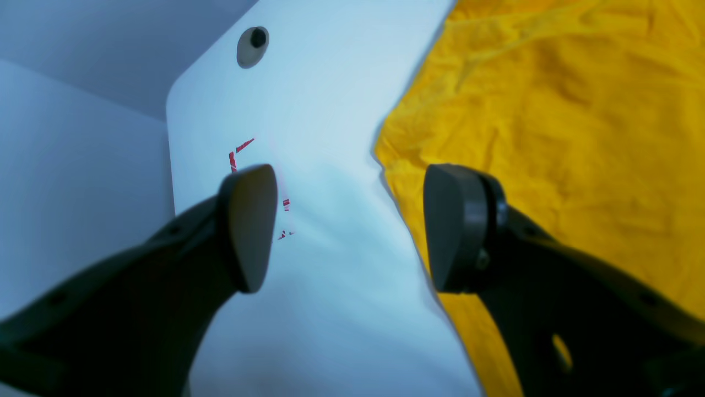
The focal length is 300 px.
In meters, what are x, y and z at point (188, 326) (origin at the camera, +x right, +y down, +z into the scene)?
(-0.042, 0.031, 0.073)

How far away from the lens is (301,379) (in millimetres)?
313

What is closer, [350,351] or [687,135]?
[687,135]

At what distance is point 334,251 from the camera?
0.317 m

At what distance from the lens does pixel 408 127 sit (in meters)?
0.293

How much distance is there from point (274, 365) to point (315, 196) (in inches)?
7.68

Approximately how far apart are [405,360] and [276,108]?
340 millimetres

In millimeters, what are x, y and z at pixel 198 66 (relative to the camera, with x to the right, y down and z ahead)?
(-297, -250, 553)

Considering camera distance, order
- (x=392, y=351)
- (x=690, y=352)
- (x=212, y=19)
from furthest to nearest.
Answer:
(x=212, y=19), (x=392, y=351), (x=690, y=352)

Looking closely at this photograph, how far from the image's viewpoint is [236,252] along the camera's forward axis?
83 mm

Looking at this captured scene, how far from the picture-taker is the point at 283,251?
14.00 inches

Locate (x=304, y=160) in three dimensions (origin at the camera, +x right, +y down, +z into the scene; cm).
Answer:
(-6.6, -5.0, 36.3)

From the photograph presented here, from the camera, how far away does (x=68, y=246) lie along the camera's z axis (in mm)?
501

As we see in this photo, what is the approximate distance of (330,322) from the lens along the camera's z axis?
0.305 m

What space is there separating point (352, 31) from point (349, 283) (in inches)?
11.47

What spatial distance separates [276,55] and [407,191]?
0.296m

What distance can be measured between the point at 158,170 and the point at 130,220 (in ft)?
0.444

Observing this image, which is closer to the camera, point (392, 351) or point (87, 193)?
point (392, 351)

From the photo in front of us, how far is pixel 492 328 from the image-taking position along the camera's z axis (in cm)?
22.7

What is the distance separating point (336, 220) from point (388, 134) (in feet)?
0.344

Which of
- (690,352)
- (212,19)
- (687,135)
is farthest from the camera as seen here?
(212,19)

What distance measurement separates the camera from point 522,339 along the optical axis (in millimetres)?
75
